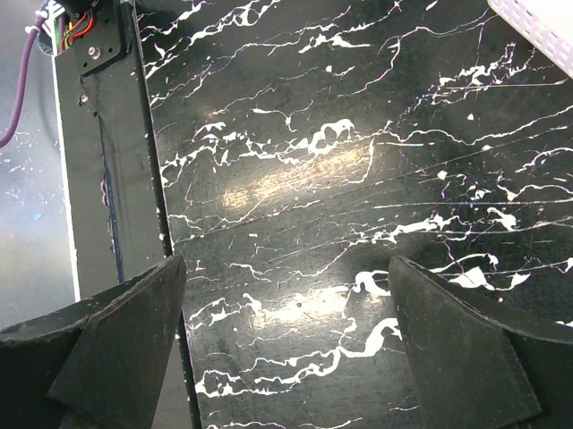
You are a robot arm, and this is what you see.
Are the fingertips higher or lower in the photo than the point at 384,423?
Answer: Higher
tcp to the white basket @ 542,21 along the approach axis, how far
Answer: 16.8 cm
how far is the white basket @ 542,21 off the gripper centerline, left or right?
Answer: Right by 17.1 cm
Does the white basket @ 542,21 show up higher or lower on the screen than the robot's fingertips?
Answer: Higher
